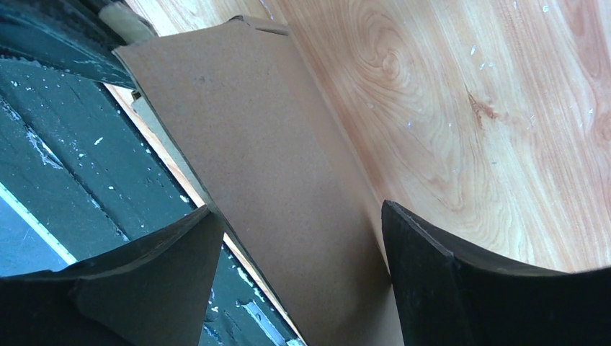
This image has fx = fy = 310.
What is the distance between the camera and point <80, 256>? 25.2 centimetres.
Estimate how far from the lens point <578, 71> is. That's 17.7 centimetres.
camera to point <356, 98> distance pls 19.4 centimetres, roughly.
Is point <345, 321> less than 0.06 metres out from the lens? no
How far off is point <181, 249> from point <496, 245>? The distance is about 22.2 centimetres.
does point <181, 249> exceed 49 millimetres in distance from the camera yes
